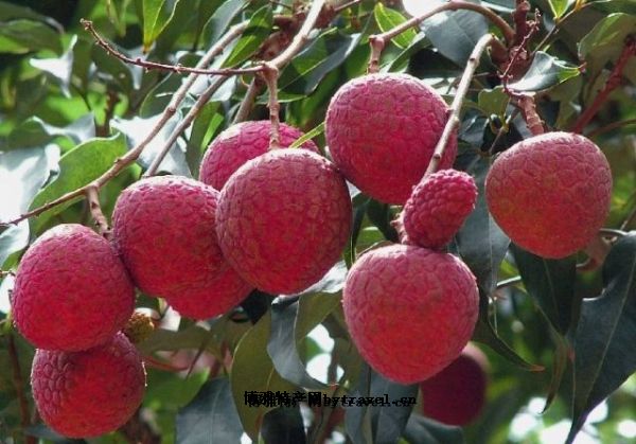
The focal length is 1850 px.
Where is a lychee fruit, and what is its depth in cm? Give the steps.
Position in the image: (284, 219)
Endpoints: (258, 287), (310, 152)
Apparent size = √((310 − 258)² + (287 − 152)²) = 145 px
Actual size ≈ 3.5 cm
Distance from the camera = focal length × actual size ÷ apparent size = 1850 × 3.5 ÷ 145 = 44.7 cm
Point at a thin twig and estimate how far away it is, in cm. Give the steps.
Position in the image: (162, 66)
Endpoints: (80, 21), (260, 70)
Apparent size = √((260 − 80)² + (70 − 21)²) = 187 px
Actual size ≈ 4.8 cm
Distance from the camera = focal length × actual size ÷ apparent size = 1850 × 4.8 ÷ 187 = 47.5 cm
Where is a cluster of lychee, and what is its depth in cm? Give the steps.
Position in the image: (296, 244)
Endpoints: (16, 320), (601, 159)
Apparent size = √((601 − 16)² + (320 − 159)²) = 607 px
Actual size ≈ 14.7 cm
Distance from the camera = focal length × actual size ÷ apparent size = 1850 × 14.7 ÷ 607 = 44.8 cm
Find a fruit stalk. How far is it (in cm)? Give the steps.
Position in the image: (459, 101)
Endpoints: (428, 174), (486, 34)
Apparent size = √((486 − 428)² + (174 − 34)²) = 152 px
Actual size ≈ 3.6 cm
Distance from the camera = focal length × actual size ÷ apparent size = 1850 × 3.6 ÷ 152 = 43.8 cm
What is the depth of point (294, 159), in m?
0.445
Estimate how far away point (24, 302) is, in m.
0.459
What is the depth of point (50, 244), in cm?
46.0
